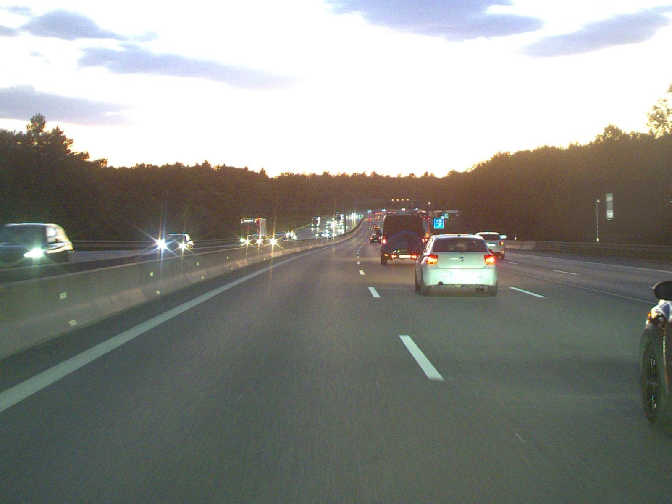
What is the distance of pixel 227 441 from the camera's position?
34.4 ft

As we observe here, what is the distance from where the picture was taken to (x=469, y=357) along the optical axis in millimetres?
17627

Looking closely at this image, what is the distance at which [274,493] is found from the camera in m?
8.48

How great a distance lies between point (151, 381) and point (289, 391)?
5.24 feet

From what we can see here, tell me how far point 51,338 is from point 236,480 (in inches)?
408

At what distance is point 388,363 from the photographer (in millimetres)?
16867

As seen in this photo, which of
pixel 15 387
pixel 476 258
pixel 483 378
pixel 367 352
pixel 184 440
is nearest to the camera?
pixel 184 440

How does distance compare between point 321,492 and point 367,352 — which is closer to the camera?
point 321,492

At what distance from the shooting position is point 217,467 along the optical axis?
30.9ft

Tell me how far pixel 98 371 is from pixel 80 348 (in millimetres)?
2848

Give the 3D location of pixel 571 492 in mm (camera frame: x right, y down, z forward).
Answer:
(1408, 1428, 8592)

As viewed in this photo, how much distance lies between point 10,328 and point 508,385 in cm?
614

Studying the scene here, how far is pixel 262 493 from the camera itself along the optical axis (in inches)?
333

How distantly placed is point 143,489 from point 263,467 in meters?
1.07

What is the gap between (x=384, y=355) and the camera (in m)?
17.8

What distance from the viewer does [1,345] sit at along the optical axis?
16231 millimetres

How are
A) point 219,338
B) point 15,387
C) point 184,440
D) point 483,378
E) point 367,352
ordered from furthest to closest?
1. point 219,338
2. point 367,352
3. point 483,378
4. point 15,387
5. point 184,440

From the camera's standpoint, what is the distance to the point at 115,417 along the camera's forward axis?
466 inches

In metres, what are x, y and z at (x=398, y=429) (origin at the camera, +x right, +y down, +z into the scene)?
(0.49, 1.39, 11.31)

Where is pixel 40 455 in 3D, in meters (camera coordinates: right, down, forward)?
(-2.02, 1.38, 9.84)

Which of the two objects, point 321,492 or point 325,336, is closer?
point 321,492

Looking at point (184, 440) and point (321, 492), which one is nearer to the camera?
point (321, 492)

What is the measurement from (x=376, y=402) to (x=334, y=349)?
580 cm
